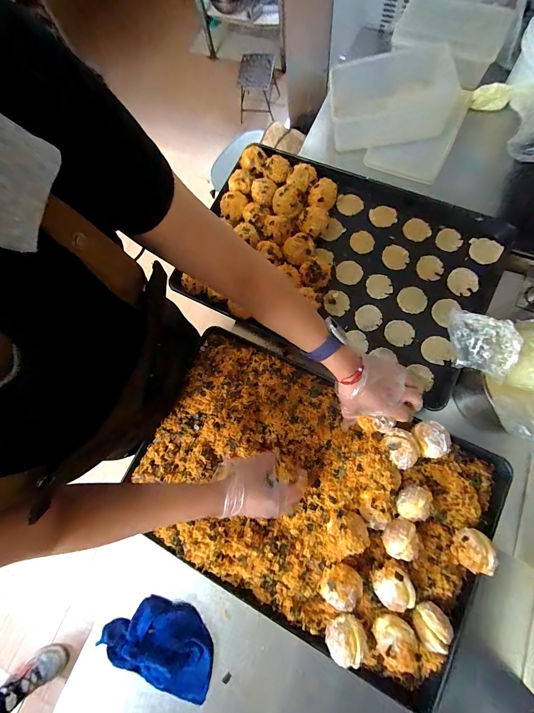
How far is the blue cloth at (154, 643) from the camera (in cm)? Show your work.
Opposite edges: (102, 628), (211, 676)
Physical span ~ 19.5 cm
Apparent span = sqrt((211 - 102)**2 + (676 - 628)**2) = 119 px
Focal length ~ 300 px
Distance = focal length * physical span / apparent span = 300 * 19.5 / 119 = 49.2 cm
